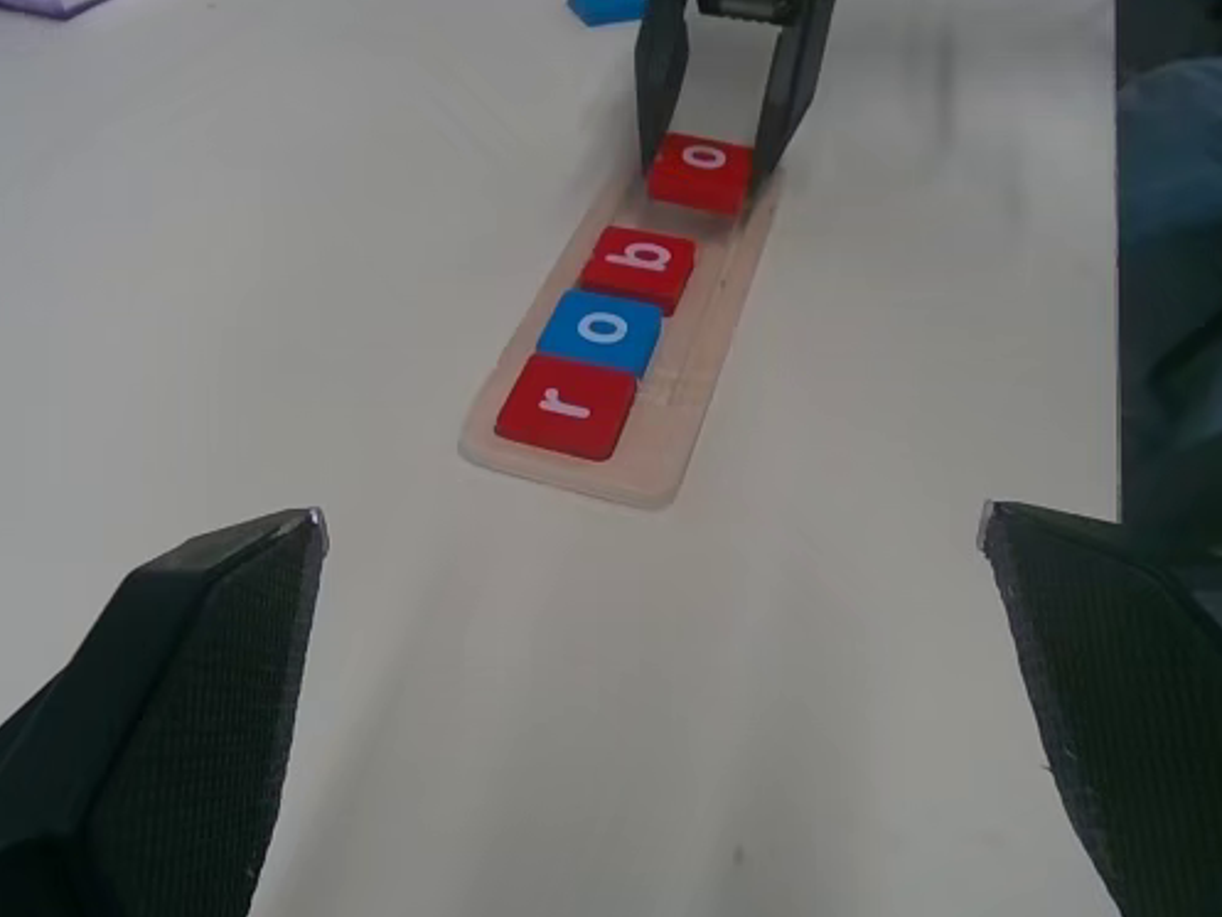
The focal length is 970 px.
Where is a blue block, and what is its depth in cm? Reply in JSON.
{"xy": [593, 328], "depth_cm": 25.5}
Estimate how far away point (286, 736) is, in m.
0.09
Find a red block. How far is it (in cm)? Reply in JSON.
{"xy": [566, 406], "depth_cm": 23.5}
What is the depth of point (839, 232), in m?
0.29
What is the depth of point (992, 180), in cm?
31.4
